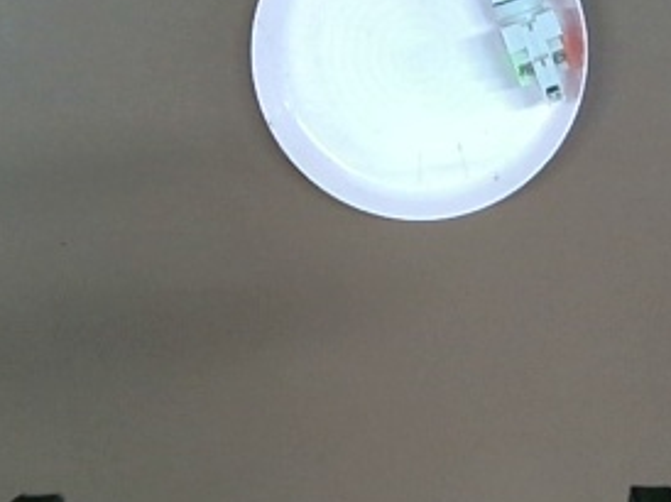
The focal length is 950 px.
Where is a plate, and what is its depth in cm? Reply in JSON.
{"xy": [393, 99], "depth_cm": 54.3}
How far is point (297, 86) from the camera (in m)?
0.54
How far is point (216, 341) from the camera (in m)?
0.58
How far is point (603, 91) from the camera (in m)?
0.54
